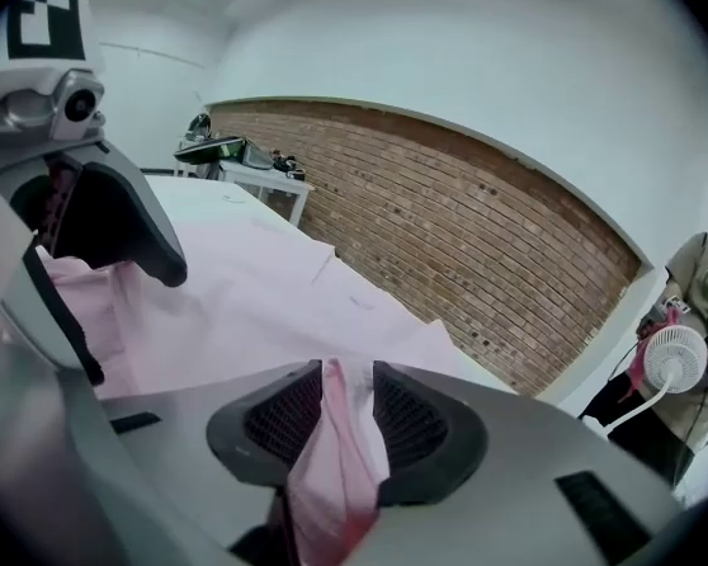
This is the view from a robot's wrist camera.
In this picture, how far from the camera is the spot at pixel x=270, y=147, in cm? The spot at pixel x=270, y=147 sits about 155.8 cm away.
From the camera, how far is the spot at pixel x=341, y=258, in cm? Its depth is about 144.3 cm.
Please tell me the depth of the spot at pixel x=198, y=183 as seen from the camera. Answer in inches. Around 15.8 in.
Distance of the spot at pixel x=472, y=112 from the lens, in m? Roughly 0.690 m from the viewpoint.
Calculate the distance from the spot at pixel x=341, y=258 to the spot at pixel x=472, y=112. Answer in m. About 1.248 m apart.
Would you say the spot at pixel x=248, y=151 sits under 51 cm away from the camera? no
